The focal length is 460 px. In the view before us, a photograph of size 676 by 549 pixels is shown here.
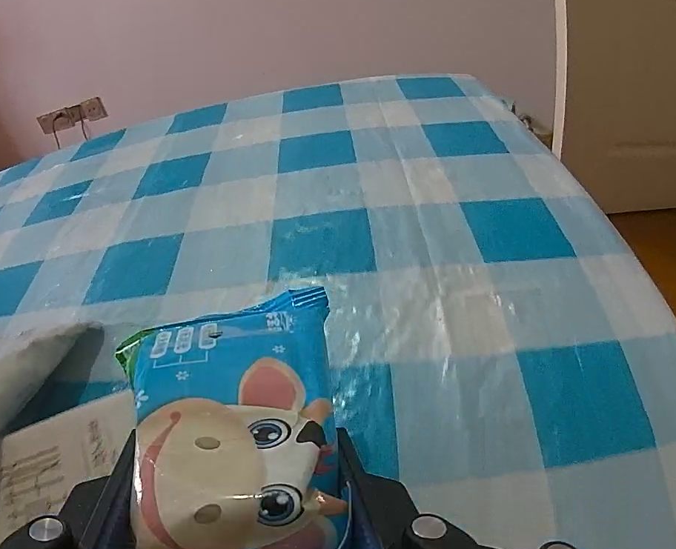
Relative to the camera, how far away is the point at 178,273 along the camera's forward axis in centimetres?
24.9

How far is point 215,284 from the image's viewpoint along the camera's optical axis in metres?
0.239

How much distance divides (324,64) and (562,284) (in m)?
1.324

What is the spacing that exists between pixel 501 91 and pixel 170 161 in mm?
1283

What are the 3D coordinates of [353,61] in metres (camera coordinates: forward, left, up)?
(1.336, -0.073, 0.668)

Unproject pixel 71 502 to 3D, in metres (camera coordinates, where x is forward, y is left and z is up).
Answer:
(0.072, 0.052, -0.046)

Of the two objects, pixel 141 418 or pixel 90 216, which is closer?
pixel 141 418

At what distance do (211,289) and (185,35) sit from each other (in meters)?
1.389

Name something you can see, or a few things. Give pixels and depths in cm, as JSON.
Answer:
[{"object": "blue packet", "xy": [237, 429], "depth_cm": 9.3}]

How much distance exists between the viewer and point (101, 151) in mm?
410

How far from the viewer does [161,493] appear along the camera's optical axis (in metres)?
0.079

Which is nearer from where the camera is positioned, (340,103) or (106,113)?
(340,103)

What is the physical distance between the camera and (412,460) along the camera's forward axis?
159mm

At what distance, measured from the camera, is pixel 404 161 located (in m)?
0.312

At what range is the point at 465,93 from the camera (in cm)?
39.9

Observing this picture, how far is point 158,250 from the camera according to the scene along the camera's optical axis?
0.268m

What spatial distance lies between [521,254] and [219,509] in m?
0.206

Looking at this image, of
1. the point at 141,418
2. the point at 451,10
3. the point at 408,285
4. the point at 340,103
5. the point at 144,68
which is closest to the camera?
the point at 141,418
